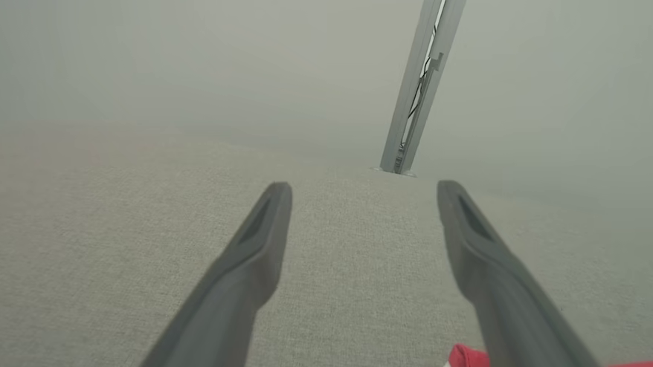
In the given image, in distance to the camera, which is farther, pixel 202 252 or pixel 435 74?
pixel 435 74

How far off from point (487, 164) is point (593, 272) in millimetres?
437

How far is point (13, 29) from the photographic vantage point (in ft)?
2.307

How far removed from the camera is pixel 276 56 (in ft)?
2.240

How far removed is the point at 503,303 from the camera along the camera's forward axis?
6.5 centimetres

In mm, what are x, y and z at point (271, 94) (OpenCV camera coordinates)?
(-108, -174, 722)

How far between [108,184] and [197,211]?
9.2 centimetres

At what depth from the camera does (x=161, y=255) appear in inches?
11.31

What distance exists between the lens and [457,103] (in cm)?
70.0

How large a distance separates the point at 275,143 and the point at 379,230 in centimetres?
47.1

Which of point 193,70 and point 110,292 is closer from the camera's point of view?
point 110,292

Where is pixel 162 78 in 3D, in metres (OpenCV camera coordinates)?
(-0.318, -0.205, 0.729)

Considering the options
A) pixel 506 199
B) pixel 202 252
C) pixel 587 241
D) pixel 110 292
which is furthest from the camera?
pixel 506 199

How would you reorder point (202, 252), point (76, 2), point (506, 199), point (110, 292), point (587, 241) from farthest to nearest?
1. point (76, 2)
2. point (506, 199)
3. point (587, 241)
4. point (202, 252)
5. point (110, 292)

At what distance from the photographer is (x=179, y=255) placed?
0.289m

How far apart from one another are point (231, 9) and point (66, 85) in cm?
37.9

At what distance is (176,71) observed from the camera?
2.354 ft

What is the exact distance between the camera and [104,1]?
66.1 cm

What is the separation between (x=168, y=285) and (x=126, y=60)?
612 millimetres

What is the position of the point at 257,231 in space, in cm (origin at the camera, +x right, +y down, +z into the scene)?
(-1.6, 1.1, 8.9)

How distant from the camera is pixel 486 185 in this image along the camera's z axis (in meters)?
0.778

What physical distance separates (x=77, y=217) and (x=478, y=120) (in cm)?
66.1
